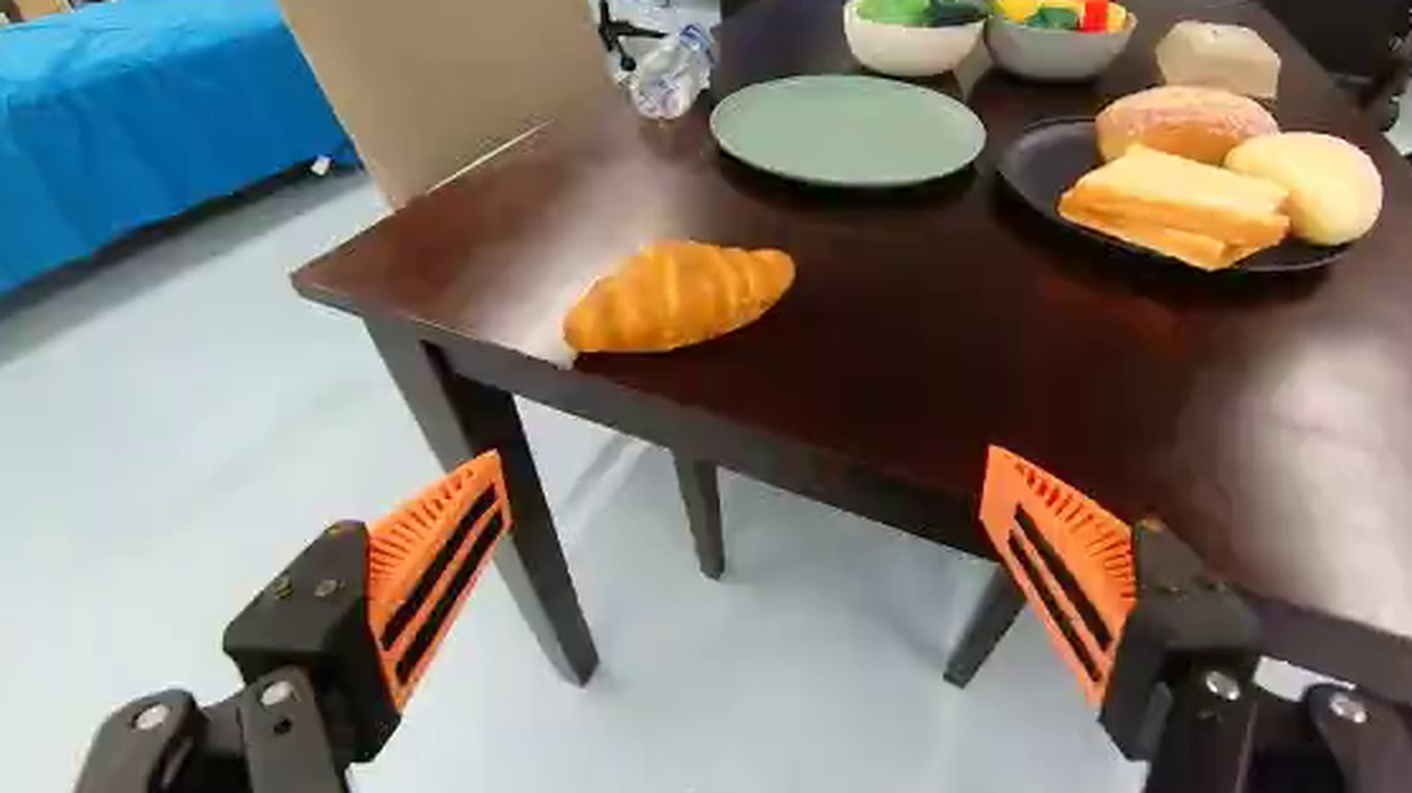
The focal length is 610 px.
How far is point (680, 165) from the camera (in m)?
0.545
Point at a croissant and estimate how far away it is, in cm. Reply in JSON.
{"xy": [680, 297], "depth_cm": 33.8}
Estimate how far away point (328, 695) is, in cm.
10.8
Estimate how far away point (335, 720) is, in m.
0.106
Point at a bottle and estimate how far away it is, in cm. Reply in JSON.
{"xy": [670, 74], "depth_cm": 59.6}
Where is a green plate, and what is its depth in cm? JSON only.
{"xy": [847, 127], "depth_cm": 59.8}
